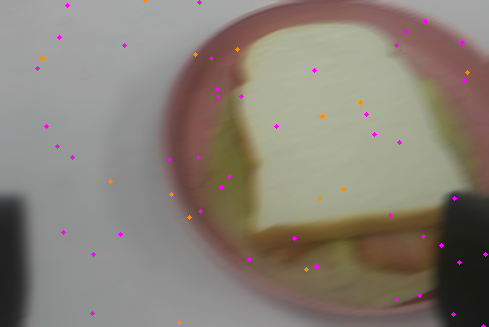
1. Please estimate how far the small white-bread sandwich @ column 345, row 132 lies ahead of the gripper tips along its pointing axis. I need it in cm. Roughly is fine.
Approximately 23 cm.
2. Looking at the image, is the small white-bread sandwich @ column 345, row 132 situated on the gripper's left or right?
Right.
